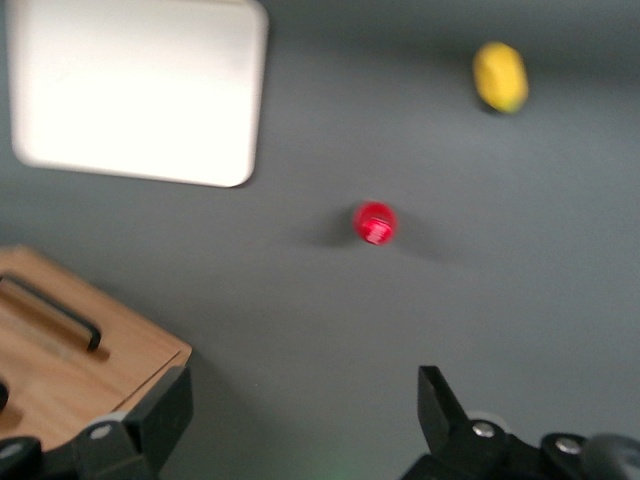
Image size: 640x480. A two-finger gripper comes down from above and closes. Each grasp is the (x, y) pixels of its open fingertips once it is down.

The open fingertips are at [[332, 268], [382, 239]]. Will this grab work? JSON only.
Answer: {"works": false, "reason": "finger_hits_object"}

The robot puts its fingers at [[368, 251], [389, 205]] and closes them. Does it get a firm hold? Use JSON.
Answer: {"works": true}

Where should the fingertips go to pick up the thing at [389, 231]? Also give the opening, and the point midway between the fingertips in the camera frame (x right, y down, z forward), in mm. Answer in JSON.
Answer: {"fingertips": [[350, 234], [398, 213]], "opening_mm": 62, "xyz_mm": [60, -20, 466]}

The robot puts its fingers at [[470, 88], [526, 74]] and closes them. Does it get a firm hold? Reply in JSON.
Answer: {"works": true}

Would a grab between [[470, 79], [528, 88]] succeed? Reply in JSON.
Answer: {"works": true}

